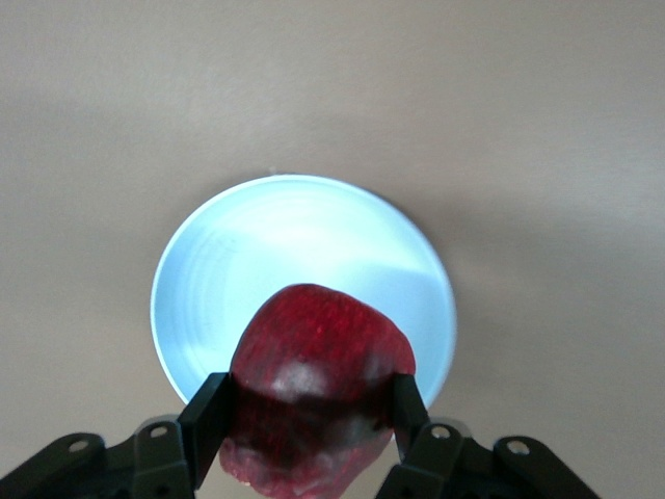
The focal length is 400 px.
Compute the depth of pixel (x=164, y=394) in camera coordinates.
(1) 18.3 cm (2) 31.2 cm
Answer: 2
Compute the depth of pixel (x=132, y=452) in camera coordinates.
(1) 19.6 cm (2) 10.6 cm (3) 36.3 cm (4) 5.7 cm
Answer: 2
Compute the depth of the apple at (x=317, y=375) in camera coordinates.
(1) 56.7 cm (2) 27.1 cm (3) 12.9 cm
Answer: 3
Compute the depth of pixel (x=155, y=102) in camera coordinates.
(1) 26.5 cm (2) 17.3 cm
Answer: 1
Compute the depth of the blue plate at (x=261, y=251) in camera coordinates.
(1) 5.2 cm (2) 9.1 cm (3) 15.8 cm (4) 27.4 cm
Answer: 4
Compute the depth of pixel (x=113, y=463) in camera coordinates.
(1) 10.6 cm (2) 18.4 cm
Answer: 1
